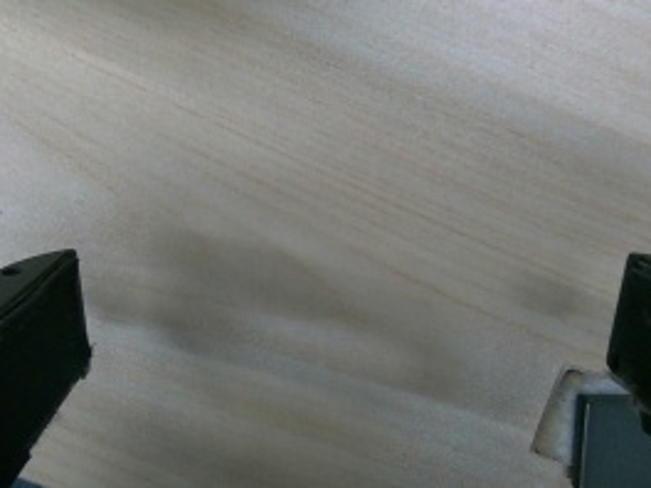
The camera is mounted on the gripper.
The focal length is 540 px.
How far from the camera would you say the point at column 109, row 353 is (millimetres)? 111 millimeters
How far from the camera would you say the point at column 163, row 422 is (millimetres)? 114 millimeters
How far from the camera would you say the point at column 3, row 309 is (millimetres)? 67 millimeters
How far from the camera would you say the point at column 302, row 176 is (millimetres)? 107 millimeters
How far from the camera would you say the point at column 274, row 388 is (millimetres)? 114 millimeters
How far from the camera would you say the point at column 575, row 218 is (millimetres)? 110 millimeters
